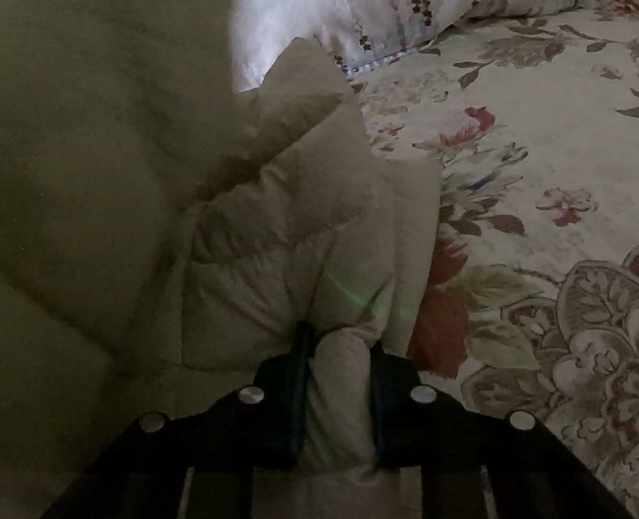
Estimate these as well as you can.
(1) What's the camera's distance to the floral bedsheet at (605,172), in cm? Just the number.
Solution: 11.8
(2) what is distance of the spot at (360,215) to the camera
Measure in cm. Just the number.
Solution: 12.3
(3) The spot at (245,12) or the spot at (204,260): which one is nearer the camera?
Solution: spot at (204,260)
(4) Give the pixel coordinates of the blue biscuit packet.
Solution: No blue biscuit packet in view
